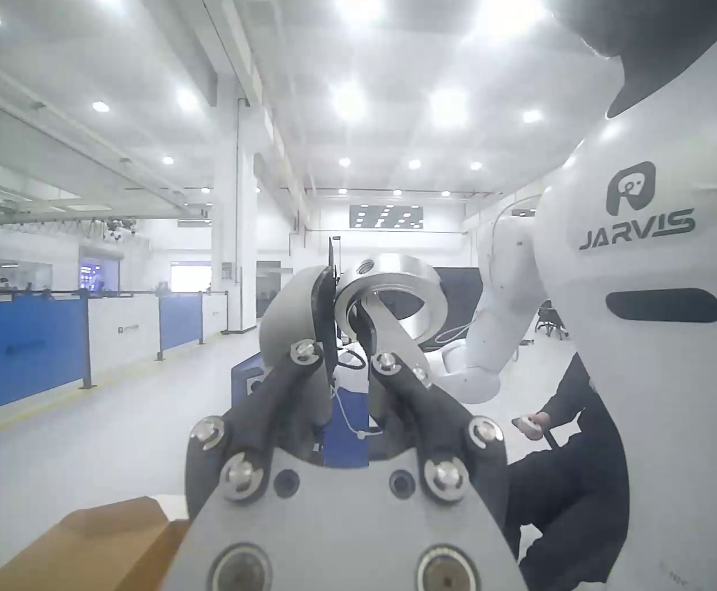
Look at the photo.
The distance from the camera to the spot at pixel [212, 28] comes out to 3.3 metres.
Looking through the camera, the spot at pixel [434, 188] is about 7.9 metres away.
In this image, the depth of the spot at pixel [483, 205] is roughly 8.3 metres.
